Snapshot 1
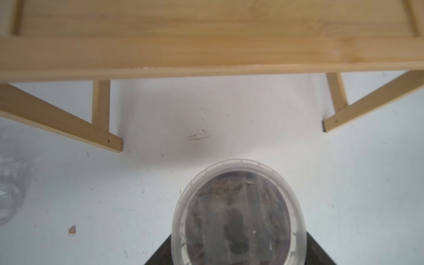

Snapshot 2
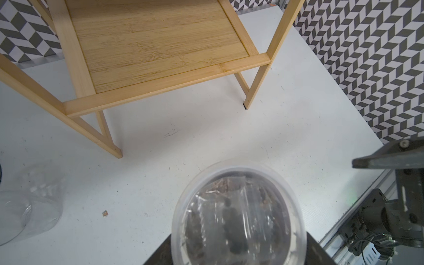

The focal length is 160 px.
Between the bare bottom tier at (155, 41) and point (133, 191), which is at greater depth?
point (133, 191)

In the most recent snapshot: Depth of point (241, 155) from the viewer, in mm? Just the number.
425

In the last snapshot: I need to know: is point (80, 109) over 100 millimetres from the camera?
Yes.

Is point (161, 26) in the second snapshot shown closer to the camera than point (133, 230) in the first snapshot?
No.

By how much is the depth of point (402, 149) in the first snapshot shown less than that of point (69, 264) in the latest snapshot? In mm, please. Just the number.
62

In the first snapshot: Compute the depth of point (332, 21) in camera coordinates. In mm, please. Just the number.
103

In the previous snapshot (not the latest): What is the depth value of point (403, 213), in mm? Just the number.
225

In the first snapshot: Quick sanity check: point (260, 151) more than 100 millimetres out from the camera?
Yes.

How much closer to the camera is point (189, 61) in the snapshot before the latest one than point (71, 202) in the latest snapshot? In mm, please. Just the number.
255

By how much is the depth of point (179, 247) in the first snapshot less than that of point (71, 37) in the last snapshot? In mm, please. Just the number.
192

